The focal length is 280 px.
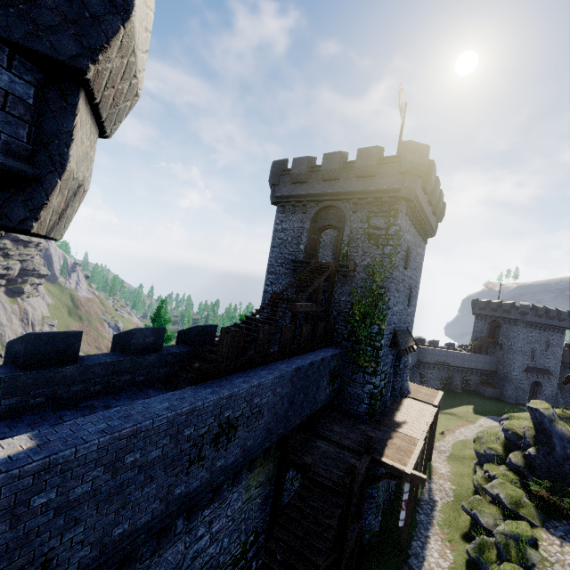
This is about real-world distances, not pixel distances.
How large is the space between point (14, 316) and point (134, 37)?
92959 mm

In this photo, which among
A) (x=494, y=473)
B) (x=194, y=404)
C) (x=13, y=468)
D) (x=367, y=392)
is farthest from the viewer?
(x=494, y=473)

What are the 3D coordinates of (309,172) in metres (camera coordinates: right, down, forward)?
(1.81, -8.31, 21.02)

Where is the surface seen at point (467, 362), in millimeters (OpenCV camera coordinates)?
(32812, 14039, 51344)

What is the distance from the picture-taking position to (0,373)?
715 centimetres

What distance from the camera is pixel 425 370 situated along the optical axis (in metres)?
50.4

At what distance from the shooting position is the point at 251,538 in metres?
11.9

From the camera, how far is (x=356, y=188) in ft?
61.8

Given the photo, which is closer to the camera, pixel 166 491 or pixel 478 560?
pixel 166 491

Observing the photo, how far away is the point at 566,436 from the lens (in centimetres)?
1942

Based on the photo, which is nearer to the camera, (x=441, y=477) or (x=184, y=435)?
(x=184, y=435)

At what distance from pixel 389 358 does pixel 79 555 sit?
18.1 meters

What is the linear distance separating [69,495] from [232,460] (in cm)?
500

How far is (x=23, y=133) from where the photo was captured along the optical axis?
2273 millimetres

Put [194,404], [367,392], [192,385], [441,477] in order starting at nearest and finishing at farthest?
1. [194,404]
2. [192,385]
3. [367,392]
4. [441,477]

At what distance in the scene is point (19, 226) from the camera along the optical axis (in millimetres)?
2332

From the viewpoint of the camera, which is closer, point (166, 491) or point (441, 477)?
point (166, 491)

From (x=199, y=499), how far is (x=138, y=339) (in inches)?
216

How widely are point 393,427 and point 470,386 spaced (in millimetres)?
45320

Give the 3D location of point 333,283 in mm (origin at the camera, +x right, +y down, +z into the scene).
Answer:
(3268, -90, 19188)

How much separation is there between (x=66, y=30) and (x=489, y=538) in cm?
2493

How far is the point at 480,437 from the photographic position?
80.5 ft

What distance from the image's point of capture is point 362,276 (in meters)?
18.5
